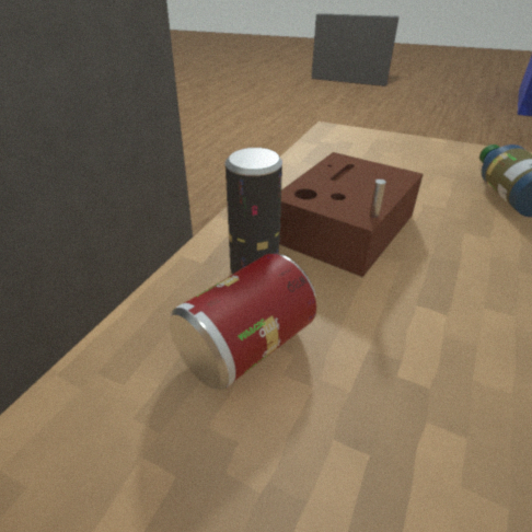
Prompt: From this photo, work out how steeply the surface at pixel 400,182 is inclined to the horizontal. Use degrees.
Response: 0 degrees

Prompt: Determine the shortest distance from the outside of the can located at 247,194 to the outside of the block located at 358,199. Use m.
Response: 0.032 m

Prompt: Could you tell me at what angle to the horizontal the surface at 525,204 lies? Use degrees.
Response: 90 degrees

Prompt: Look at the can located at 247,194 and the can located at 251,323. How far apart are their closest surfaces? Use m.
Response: 0.020 m

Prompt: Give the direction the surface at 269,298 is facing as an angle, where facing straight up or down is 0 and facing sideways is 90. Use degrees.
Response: 34 degrees

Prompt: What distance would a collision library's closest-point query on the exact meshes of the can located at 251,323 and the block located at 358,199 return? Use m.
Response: 0.091 m

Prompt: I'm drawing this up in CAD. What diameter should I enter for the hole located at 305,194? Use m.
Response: 0.026 m

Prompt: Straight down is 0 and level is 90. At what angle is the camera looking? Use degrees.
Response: 52 degrees

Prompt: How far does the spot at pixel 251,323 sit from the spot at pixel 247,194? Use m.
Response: 0.123 m

